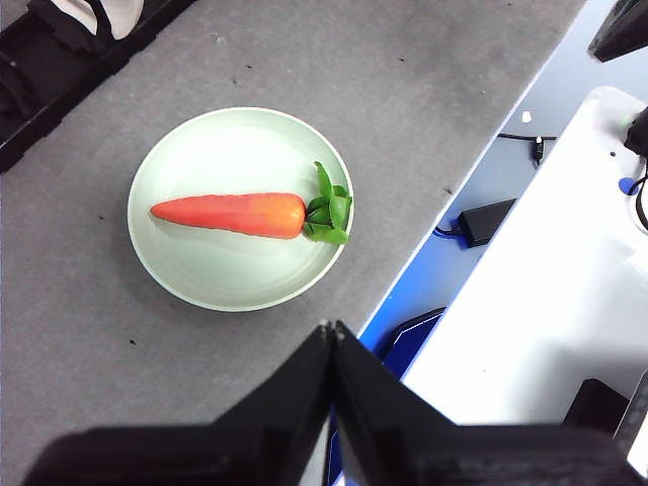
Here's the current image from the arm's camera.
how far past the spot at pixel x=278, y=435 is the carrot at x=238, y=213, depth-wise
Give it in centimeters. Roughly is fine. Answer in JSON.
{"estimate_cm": 34}

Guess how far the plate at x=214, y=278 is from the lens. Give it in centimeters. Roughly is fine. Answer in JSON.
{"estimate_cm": 41}

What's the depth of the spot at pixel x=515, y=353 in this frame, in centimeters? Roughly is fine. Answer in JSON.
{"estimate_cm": 40}

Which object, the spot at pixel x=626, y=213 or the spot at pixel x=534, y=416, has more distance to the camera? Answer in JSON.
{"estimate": "spot at pixel x=626, y=213"}

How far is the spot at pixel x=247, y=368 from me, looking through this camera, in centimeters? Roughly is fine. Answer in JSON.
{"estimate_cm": 39}

